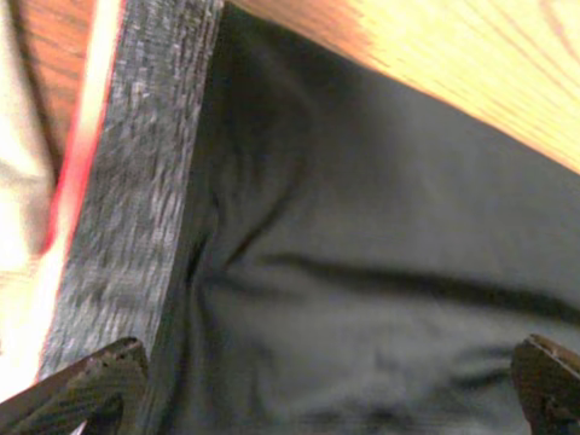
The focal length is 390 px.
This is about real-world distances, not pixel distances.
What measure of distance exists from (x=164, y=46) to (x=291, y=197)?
89 millimetres

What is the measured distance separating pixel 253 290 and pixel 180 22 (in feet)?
0.422

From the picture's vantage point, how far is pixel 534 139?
0.851 feet

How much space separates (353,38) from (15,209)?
6.90 inches

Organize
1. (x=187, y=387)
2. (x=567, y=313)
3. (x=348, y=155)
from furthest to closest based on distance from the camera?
(x=567, y=313) > (x=348, y=155) > (x=187, y=387)

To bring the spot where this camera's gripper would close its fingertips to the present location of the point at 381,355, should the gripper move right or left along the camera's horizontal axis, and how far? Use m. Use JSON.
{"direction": "right", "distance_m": 0.042}

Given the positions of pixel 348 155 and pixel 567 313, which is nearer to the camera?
pixel 348 155

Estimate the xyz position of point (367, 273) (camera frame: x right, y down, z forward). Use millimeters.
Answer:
(43, 31, 214)

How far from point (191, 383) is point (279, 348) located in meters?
0.043

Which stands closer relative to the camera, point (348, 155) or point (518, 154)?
point (348, 155)

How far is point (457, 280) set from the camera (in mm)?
234

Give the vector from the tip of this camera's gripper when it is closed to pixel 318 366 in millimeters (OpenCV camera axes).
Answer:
(6, 44, 109)

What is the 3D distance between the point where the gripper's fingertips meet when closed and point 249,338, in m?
0.105

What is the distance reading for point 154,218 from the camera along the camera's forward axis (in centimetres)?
17.9

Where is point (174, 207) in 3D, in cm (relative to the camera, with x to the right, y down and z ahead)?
(-5.1, -0.5, 18.2)

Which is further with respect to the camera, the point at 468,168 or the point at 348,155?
the point at 468,168

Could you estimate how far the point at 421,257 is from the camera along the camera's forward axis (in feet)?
0.740

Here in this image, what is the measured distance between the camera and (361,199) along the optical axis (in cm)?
21.3

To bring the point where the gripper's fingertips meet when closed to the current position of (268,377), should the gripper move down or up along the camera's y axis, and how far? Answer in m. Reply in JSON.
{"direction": "down", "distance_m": 0.045}

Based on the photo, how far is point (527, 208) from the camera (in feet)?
0.838

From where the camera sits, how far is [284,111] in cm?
20.0

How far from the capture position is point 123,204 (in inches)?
6.82

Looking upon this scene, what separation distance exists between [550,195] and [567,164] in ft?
0.102

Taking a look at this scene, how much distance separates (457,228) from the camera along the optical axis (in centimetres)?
23.5

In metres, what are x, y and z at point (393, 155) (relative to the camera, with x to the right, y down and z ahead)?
(0.059, -0.036, 0.220)

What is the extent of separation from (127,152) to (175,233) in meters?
0.040

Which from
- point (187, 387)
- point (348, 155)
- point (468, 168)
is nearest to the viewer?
point (187, 387)
